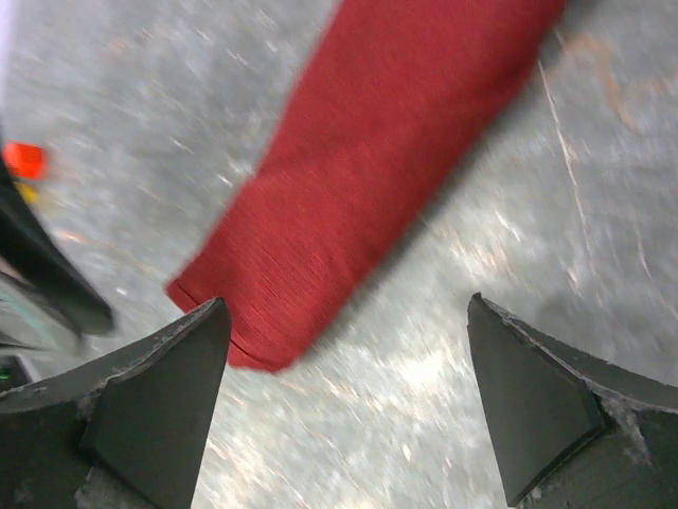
| closest to lens, the spot at (367, 216) or the spot at (621, 414) | the spot at (621, 414) |
| the spot at (648, 227) camera range | 15 cm |
| closer: the spot at (74, 448) or the spot at (586, 133) | the spot at (74, 448) |
| Euclidean the spot at (309, 100)–the spot at (367, 216) | 7 cm |
| the spot at (309, 100) observed depth | 22 cm |
| the spot at (255, 418) depth (from camera) | 27 cm |
| Euclidean distance the spot at (586, 133) to the spot at (648, 227) | 4 cm |
| the spot at (255, 418) / the spot at (74, 448) distance | 21 cm |
